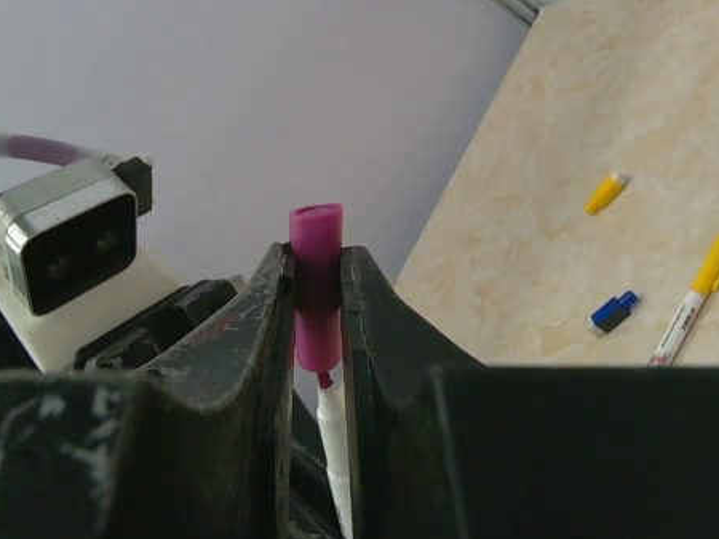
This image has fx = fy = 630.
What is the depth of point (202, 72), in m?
0.796
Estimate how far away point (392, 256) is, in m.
0.858
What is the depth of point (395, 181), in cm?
86.7
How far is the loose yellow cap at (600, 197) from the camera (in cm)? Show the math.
Physical size ≈ 4.1 cm
Edges: (585, 212), (622, 176)
Apparent size = √((622 − 585)² + (212 − 176)²) = 52 px
Depth = focal length × physical size ÷ apparent size = 630 × 4.1 ÷ 52 = 49.7 cm
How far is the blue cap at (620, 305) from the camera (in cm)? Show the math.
Physical size ≈ 3.7 cm
Edges: (594, 328), (636, 293)
Apparent size = √((636 − 594)² + (328 − 293)²) = 55 px
Depth = focal length × physical size ÷ apparent size = 630 × 3.7 ÷ 55 = 42.4 cm
